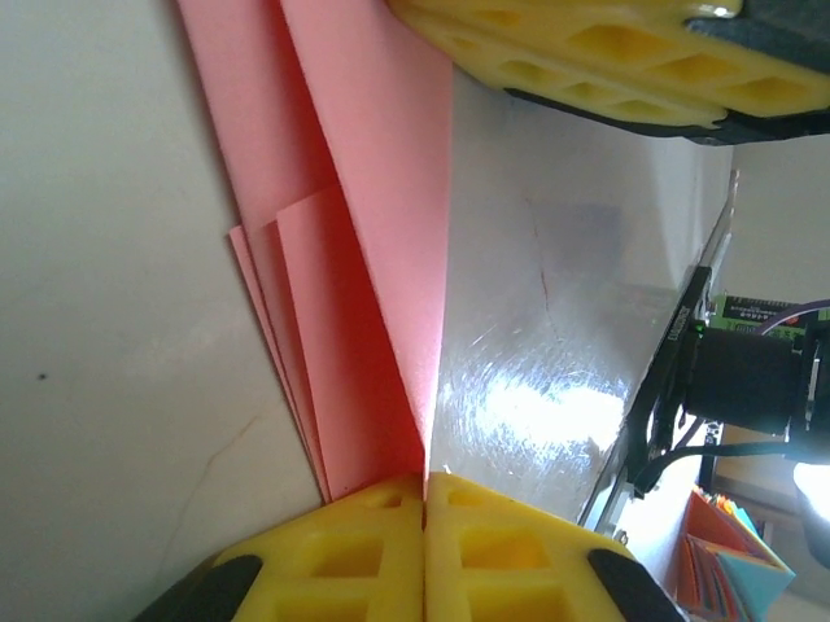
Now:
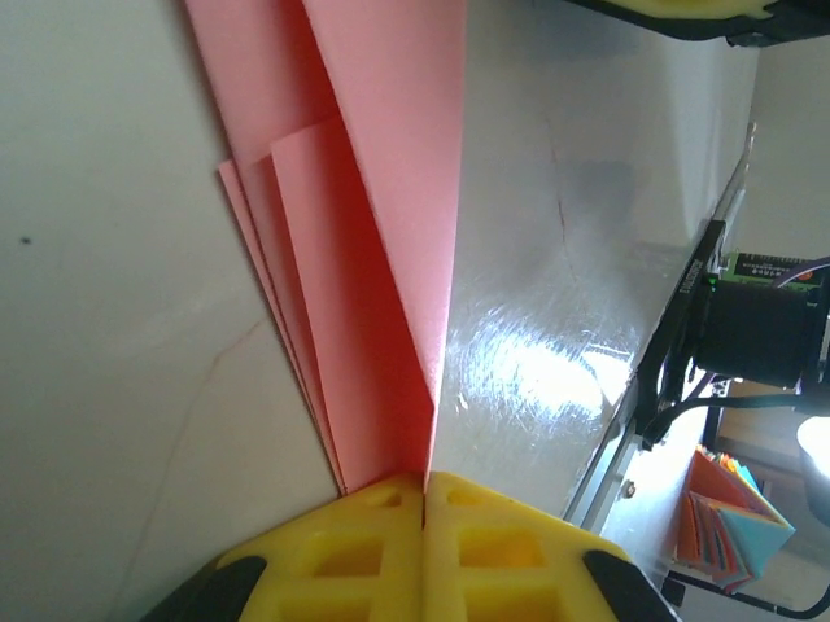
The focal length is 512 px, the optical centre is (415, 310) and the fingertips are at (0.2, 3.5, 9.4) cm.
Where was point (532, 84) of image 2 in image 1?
[513, 169]
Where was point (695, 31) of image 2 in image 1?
[658, 131]
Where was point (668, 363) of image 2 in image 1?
[657, 411]
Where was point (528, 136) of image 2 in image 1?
[510, 215]
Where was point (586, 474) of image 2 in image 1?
[580, 521]
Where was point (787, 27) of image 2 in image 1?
[736, 136]
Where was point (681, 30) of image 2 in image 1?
[645, 129]
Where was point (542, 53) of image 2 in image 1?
[523, 140]
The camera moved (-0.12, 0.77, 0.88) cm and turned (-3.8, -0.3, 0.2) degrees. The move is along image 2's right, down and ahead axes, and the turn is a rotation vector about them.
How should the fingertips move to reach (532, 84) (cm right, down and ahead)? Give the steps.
Same point in image 1: (513, 169)
Lens distortion: small
With the camera's turn undone = (513, 169) rotated by (3.8, 0.3, -0.2) degrees = (517, 131)
Parallax in y = 131 - 84 = 47 px
Pixels from centre = 131 - 310 = -179 px
Depth = (focal length · move down - pixels from centre · move ahead) / parallax = (512 · 0.77 - (-179) · 0.88) / 47 = (394.24 - (-157.52)) / 47 = 551.76 / 47 = 11.7 cm
Right of the camera = (x - centre x) · depth / focal length = (532 - 415) · 11.7 / 512 = 2.7 cm
Down from the camera = (y - centre y) · depth / focal length = (84 - 310) · 11.7 / 512 = -5.2 cm
Offset = (right, down, depth) - fingertips = (2.7, -5.2, 11.7) - (0.2, 3.5, 9.4) = (2.5, -8.7, 2.3) cm
Between the fingers? no
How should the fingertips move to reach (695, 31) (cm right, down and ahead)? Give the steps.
Same point in image 1: (658, 131)
Lens distortion: small
With the camera's turn undone = (658, 131) rotated by (3.8, 0.3, -0.2) degrees = (667, 91)
Parallax in y = 91 - 31 = 60 px
Pixels from centre = 91 - 310 = -219 px
Depth = (focal length · move down - pixels from centre · move ahead) / parallax = (512 · 0.77 - (-219) · 0.88) / 60 = (394.24 - (-192.72)) / 60 = 586.96 / 60 = 9.8 cm
Right of the camera = (x - centre x) · depth / focal length = (695 - 415) · 9.8 / 512 = 5.4 cm
Down from the camera = (y - centre y) · depth / focal length = (31 - 310) · 9.8 / 512 = -5.3 cm
Offset = (right, down, depth) - fingertips = (5.4, -5.3, 9.8) - (0.2, 3.5, 9.4) = (5.2, -8.8, 0.4) cm
Between the fingers? no
